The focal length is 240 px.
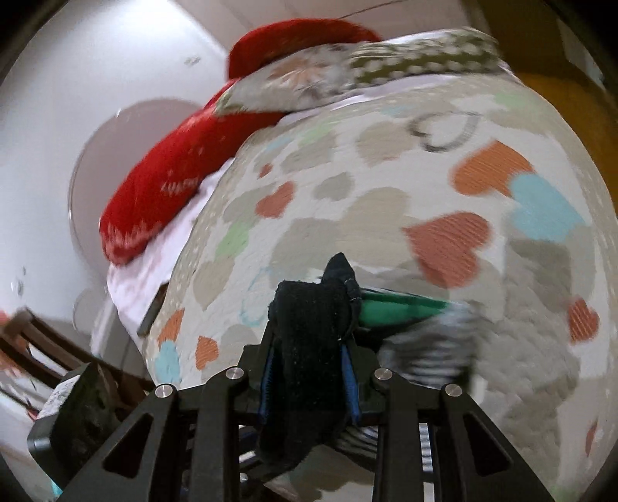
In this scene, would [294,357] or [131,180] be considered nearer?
[294,357]

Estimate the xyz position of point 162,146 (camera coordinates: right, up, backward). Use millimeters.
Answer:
(-523, 436, -668)

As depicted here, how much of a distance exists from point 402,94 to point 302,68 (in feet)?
1.13

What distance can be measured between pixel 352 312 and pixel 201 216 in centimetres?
55.7

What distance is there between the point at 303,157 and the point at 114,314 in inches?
42.78

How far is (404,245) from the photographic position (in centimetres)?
23.6

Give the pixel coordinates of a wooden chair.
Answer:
[50,355]

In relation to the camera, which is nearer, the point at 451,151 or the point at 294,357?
the point at 294,357

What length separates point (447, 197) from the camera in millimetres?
227

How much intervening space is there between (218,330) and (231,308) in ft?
0.13

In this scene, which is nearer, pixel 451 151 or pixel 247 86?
pixel 451 151

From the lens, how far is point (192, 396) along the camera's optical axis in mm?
67

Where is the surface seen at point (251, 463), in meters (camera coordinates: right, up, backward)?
(-0.035, -0.126, -0.110)

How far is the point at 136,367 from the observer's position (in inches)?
35.67

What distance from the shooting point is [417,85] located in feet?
1.23

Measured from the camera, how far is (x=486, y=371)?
0.442ft

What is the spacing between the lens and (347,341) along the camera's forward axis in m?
0.10

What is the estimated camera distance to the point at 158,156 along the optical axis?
65.4 cm
